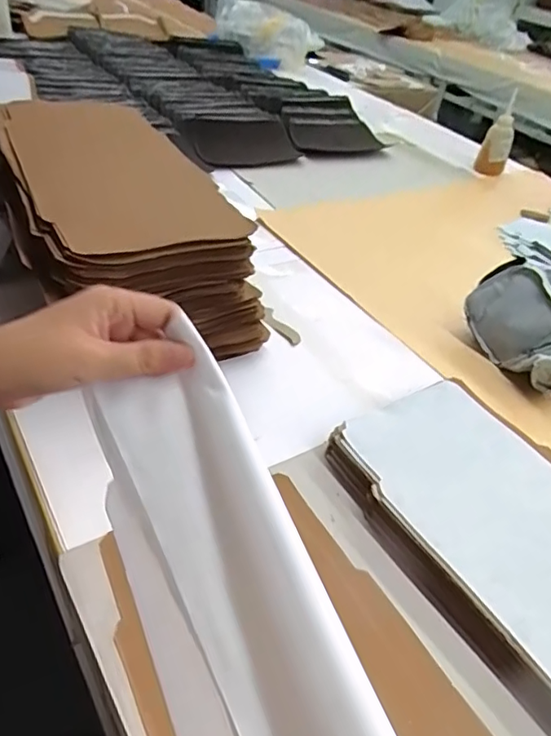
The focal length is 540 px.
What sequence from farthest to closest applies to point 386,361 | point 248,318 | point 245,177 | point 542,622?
point 245,177, point 386,361, point 248,318, point 542,622

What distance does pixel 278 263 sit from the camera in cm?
80.1

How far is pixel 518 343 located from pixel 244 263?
1.153 feet

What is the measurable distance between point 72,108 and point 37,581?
890 mm

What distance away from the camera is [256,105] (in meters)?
1.244

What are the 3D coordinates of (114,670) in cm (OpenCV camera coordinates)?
(-10.6, 19.8, 35.3)

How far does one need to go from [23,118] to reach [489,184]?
3.094 feet

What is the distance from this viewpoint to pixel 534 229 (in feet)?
3.355

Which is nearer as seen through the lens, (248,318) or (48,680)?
(248,318)

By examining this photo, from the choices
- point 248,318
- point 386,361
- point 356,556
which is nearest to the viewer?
point 356,556

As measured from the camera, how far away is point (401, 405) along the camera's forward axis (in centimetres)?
55.3

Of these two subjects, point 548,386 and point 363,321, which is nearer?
point 548,386

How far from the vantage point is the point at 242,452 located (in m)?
0.267

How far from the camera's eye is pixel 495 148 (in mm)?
1195

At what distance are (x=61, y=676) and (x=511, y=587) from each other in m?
1.048

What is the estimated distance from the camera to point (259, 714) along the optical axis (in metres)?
0.238

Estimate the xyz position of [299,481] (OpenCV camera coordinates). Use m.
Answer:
(0.022, 0.104, 0.491)

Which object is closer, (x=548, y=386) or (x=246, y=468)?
(x=246, y=468)

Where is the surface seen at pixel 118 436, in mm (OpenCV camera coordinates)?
(-89, 39, 306)

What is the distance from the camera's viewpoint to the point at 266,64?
173.8 cm

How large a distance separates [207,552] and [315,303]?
517 mm

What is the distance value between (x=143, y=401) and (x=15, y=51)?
1254 mm

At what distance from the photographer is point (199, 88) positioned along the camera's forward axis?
1270 mm
